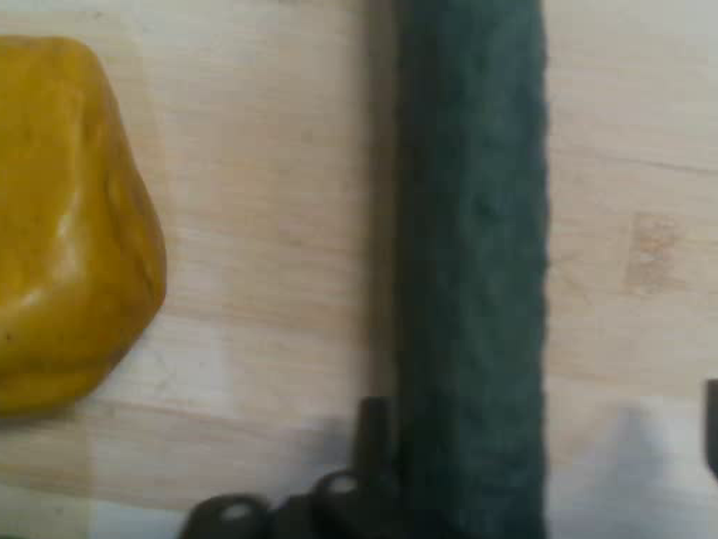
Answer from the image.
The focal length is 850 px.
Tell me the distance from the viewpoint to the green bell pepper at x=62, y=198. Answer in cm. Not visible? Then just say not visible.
not visible
What is the depth value of the yellow pepper at x=38, y=227? Answer in cm. Not visible? Then just say not visible.
18.2 centimetres
So how far away from us is the spot at pixel x=38, y=328 in this picture? Answer in cm.
18.0 centimetres
